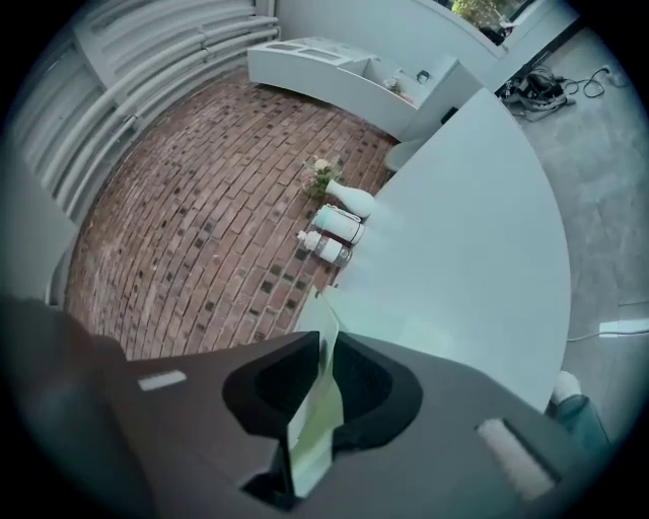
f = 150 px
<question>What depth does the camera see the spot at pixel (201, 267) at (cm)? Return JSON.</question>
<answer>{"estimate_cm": 52.0}</answer>
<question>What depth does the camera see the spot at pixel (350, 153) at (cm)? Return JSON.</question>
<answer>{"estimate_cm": 75.9}</answer>
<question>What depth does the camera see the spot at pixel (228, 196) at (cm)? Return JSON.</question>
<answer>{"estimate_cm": 58.7}</answer>
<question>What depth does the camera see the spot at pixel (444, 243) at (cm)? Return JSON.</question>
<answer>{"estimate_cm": 17.7}</answer>
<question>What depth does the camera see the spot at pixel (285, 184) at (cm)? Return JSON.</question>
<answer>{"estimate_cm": 65.1}</answer>
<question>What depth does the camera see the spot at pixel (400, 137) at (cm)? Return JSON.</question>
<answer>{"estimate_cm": 75.8}</answer>
